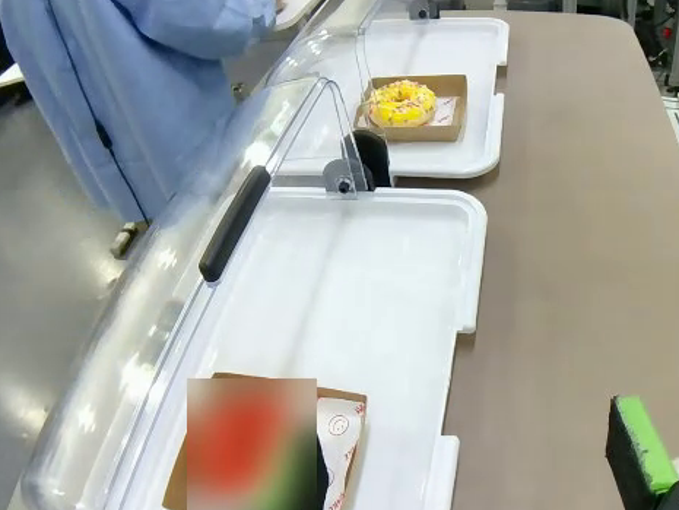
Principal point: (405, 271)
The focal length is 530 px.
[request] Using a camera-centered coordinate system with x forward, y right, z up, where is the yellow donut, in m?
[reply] 0.707, -0.001, 0.232
